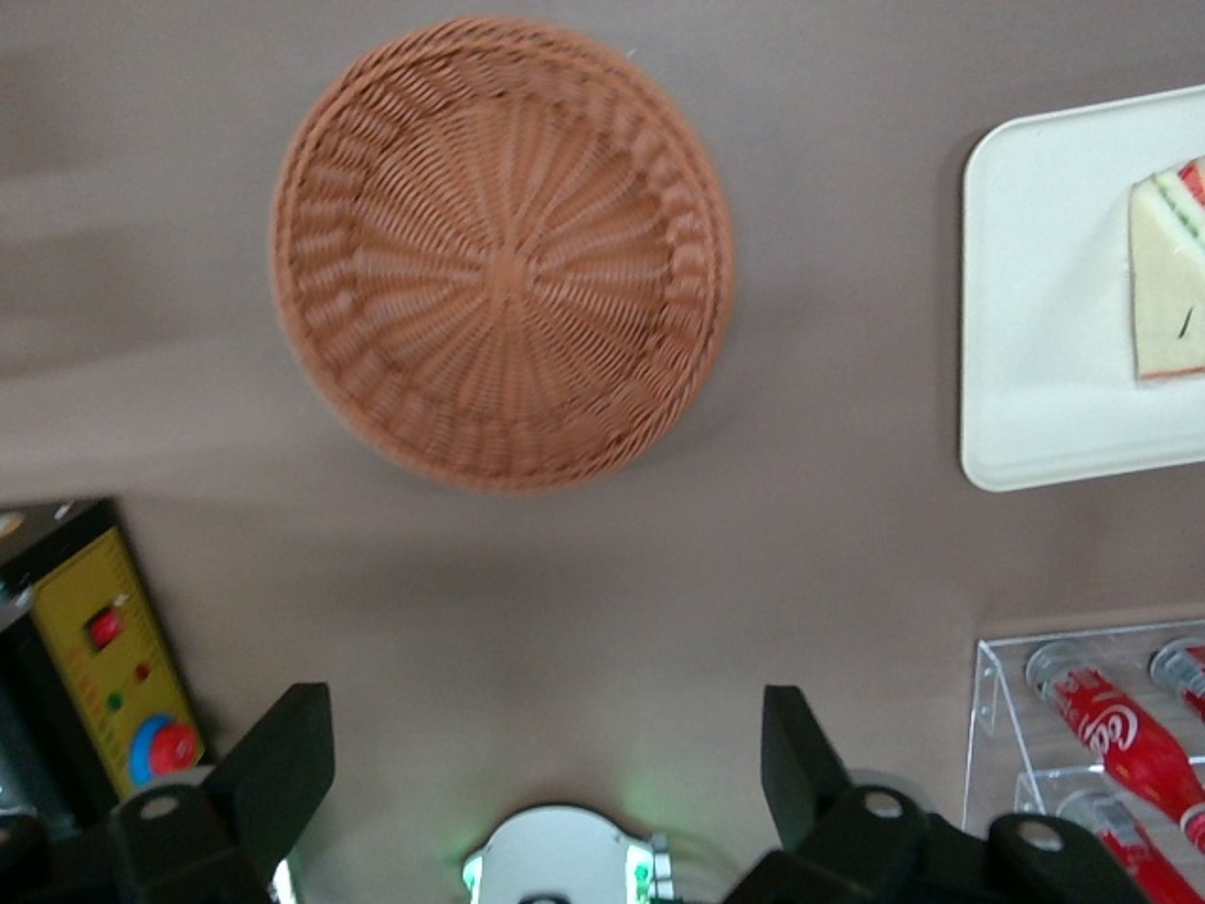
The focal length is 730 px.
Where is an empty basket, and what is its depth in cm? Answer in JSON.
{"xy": [501, 243], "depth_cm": 49.3}
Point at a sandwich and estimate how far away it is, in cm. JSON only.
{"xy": [1166, 272], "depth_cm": 48.5}
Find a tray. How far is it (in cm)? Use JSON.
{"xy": [1053, 321], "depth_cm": 52.2}
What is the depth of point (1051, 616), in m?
0.618
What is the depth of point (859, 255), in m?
0.507
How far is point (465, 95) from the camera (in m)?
0.454
